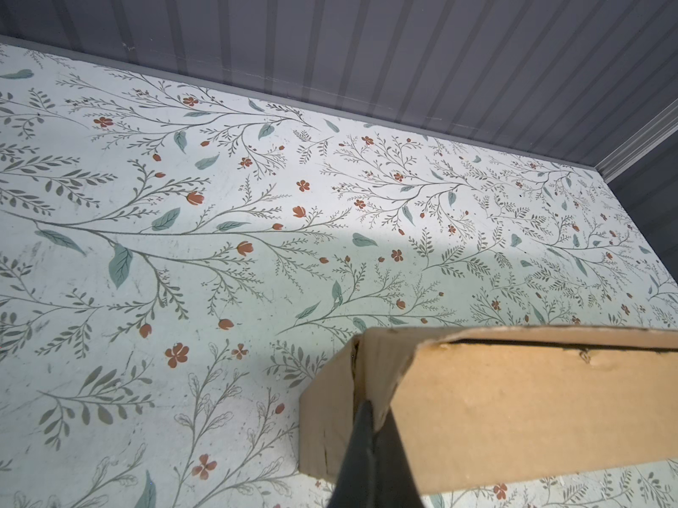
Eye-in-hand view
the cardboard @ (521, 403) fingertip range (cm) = 6.9
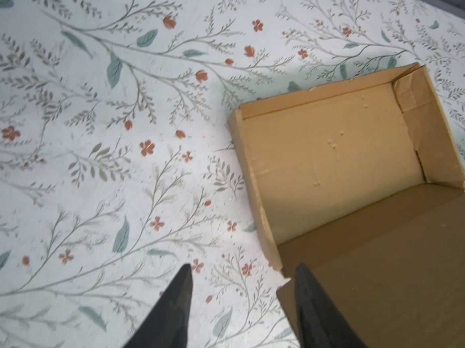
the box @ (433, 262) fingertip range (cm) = 21.9
